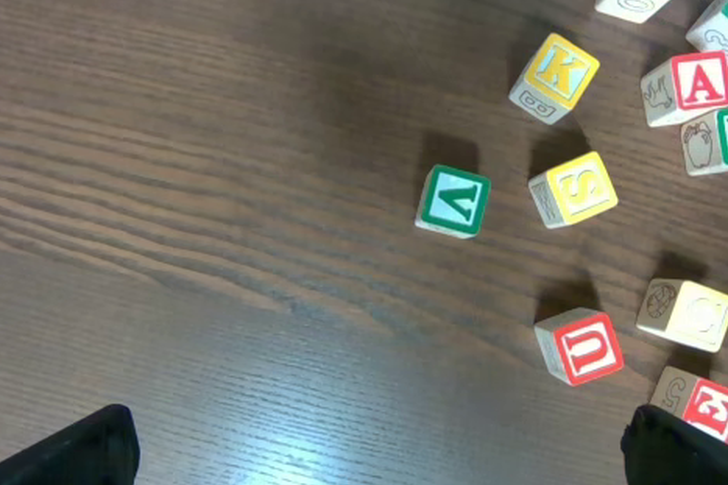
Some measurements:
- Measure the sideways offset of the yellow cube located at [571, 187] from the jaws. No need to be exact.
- Right by 0.10m.
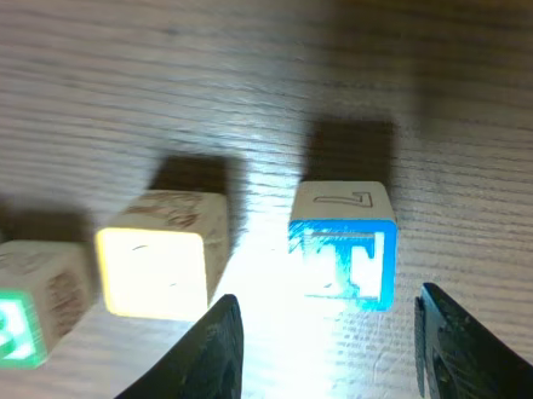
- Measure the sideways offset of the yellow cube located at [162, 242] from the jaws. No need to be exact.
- Left by 0.04m.
